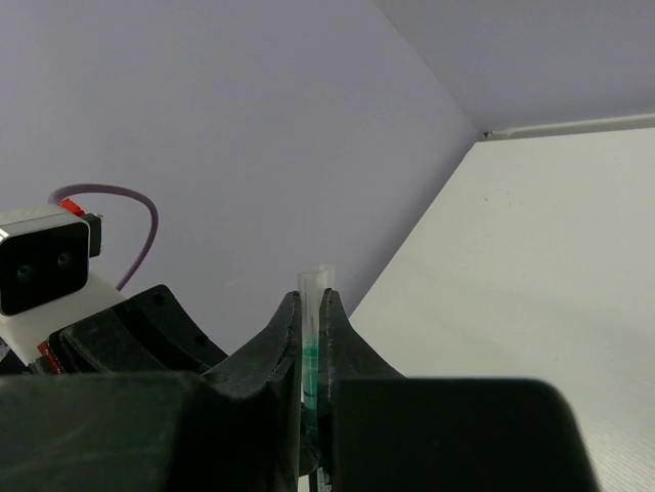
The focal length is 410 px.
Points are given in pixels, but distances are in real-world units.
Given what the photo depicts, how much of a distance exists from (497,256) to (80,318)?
1.669 feet

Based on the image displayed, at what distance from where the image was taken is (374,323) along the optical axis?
0.671 meters

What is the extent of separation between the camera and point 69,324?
189 millimetres

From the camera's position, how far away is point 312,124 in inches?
26.30

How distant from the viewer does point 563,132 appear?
2.043 ft

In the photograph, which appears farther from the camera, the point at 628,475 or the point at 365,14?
the point at 365,14

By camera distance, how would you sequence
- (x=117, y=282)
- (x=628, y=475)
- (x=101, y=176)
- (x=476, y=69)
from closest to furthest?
(x=628, y=475) < (x=101, y=176) < (x=117, y=282) < (x=476, y=69)

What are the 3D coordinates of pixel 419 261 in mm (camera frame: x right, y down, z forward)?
(151, 22, 683)

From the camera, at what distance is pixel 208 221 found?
25.49 inches

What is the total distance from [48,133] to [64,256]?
457mm

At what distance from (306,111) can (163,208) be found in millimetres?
275

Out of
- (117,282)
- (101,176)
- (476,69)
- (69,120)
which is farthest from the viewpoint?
(476,69)

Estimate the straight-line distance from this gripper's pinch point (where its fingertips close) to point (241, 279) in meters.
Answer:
0.559

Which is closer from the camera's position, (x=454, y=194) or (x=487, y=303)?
(x=487, y=303)

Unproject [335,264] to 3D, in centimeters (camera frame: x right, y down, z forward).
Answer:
(1.0, 2.9, 74.3)

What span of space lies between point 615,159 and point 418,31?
1.223ft

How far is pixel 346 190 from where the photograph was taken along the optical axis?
28.18 inches

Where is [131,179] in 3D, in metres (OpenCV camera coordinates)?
(-0.293, -0.102, 0.594)

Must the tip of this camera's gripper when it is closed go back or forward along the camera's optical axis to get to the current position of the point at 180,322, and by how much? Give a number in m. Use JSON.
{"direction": "forward", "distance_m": 0.046}

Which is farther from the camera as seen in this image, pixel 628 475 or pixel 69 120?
pixel 69 120

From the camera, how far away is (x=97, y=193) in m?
0.582

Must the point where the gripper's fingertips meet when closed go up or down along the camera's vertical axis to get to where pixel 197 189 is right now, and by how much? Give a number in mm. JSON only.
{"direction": "up", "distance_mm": 113}

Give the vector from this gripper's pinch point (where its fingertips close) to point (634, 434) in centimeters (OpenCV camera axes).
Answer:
(25.5, 13.3, 18.0)

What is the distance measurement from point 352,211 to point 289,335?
25.12 inches

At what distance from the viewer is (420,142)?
0.743 metres

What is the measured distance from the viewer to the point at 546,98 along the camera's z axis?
628 mm

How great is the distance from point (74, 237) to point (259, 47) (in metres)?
0.517
